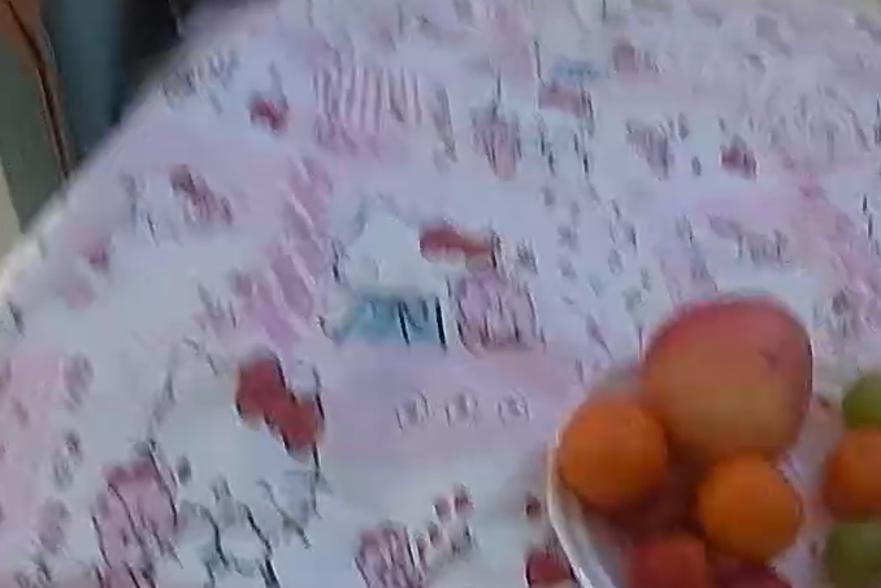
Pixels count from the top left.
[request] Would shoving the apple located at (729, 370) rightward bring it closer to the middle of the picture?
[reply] no
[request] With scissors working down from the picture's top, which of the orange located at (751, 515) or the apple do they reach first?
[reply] the apple
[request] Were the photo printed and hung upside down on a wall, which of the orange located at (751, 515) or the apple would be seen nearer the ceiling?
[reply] the orange
